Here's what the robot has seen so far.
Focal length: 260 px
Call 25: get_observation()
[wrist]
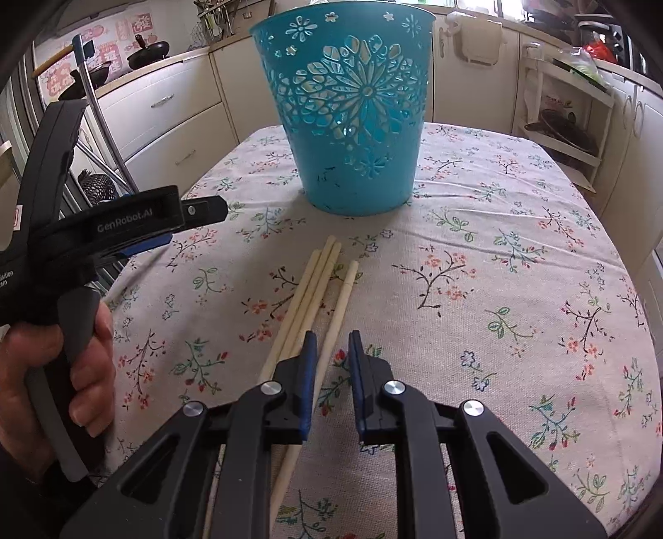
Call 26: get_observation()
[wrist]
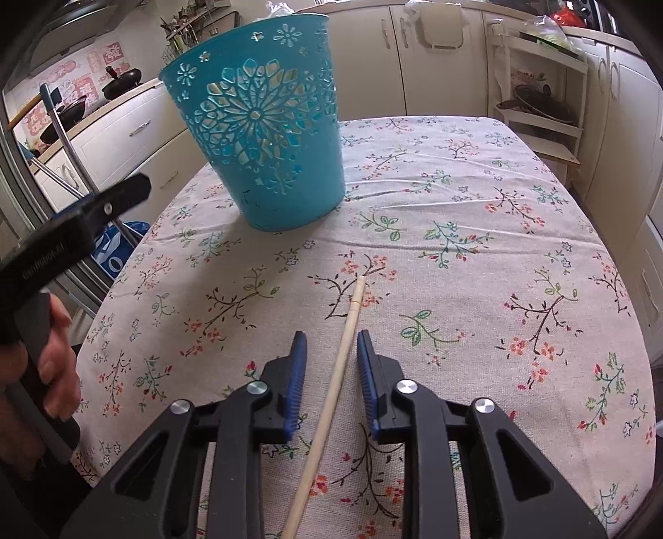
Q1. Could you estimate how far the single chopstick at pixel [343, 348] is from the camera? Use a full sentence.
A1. The single chopstick at pixel [343, 348] is at a depth of 13.0 cm.

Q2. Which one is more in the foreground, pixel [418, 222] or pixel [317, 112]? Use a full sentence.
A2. In this photo, of pixel [418, 222] and pixel [317, 112], the one closer to the camera is pixel [317, 112].

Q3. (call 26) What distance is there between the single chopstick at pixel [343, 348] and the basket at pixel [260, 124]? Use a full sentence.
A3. A straight line from the single chopstick at pixel [343, 348] to the basket at pixel [260, 124] would be 14.0 cm long.

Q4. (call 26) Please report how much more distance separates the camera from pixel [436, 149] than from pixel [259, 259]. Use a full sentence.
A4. Taking pixel [259, 259] as the reference, pixel [436, 149] is farther away by 5.4 cm.

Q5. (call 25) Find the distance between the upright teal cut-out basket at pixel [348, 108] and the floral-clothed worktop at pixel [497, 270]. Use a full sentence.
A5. A straight line from the upright teal cut-out basket at pixel [348, 108] to the floral-clothed worktop at pixel [497, 270] would be 14.1 cm long.

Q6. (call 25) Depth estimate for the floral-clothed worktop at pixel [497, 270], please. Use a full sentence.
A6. The floral-clothed worktop at pixel [497, 270] lies at roughly 14.7 cm from the camera.

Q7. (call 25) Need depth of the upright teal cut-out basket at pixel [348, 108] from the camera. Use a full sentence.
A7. In camera coordinates, the upright teal cut-out basket at pixel [348, 108] has a depth of 12.7 cm.

